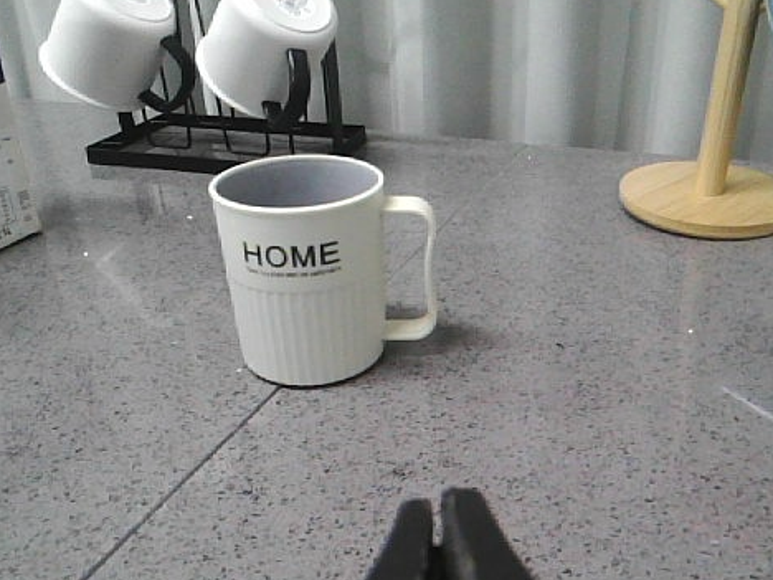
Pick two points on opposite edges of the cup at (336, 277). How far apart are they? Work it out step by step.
Real size ≈ 11.4 cm
Endpoints: (311, 155), (356, 374)
Apparent size = √((356 − 311)² + (374 − 155)²) = 224 px
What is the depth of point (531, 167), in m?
0.704
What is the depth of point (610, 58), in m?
0.753
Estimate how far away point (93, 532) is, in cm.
32.1
